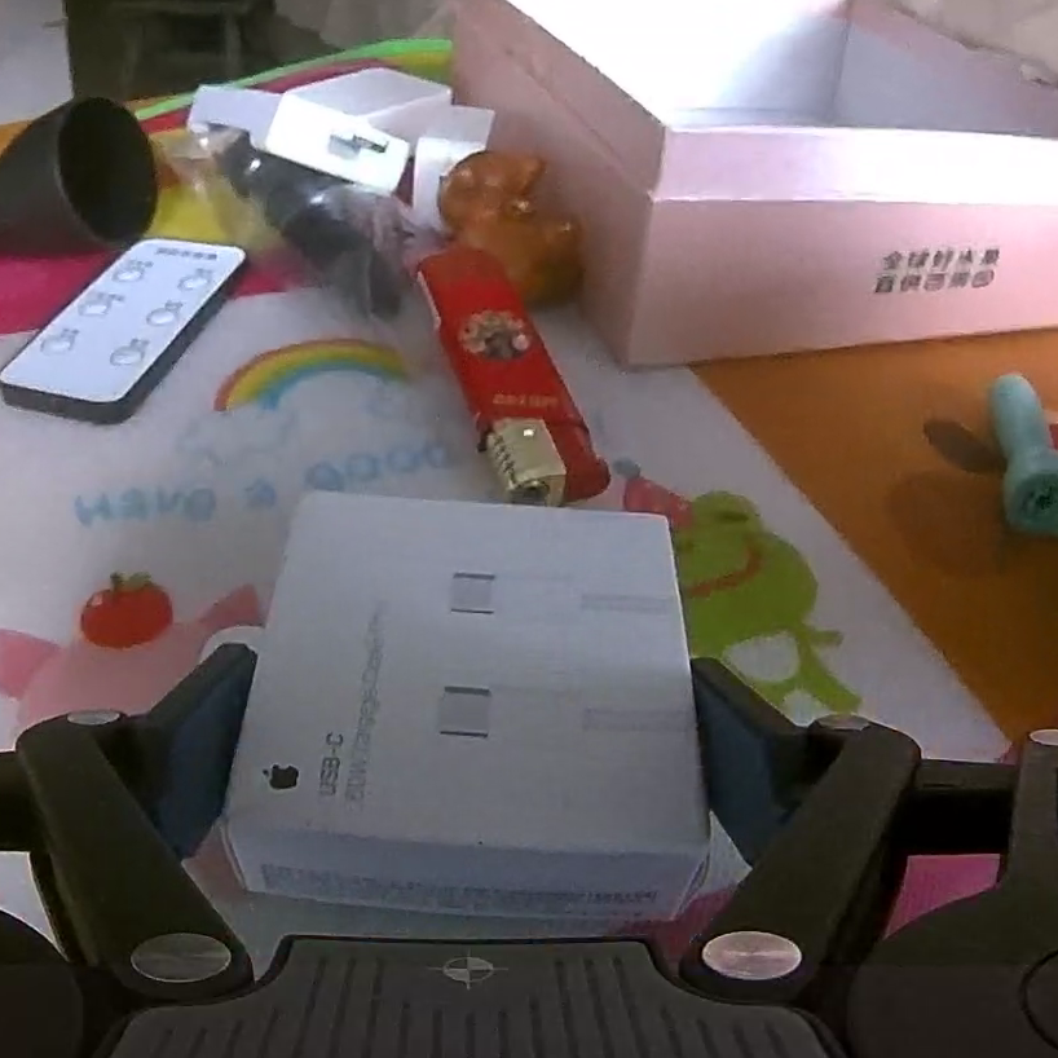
Q1. Determine the physical width of the small white carton at pixel 472,730. [cm] Tell me briefly.
A1. Approximately 6.1 centimetres.

